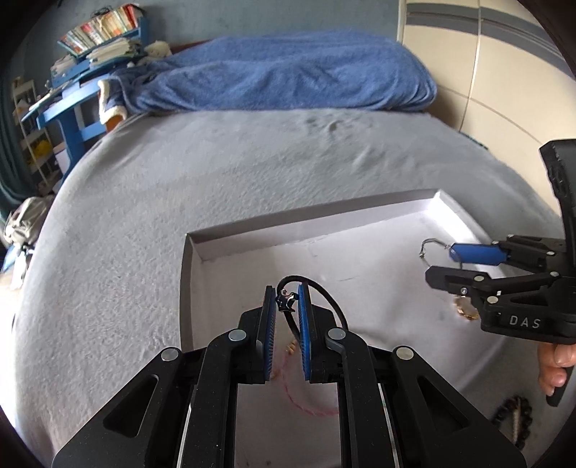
[request] For my depth test, please say which of the spot at (306,122) and the spot at (99,193) is the farther object.
[reply] The spot at (306,122).
[request] Is the spot at (174,132) or is the spot at (358,180) the farther one from the camera?
[reply] The spot at (174,132).
[request] Estimate how far the spot at (99,193) lies from the spot at (294,425) in the physical scene. Report lengths in m.
[reply] 0.420 meters.
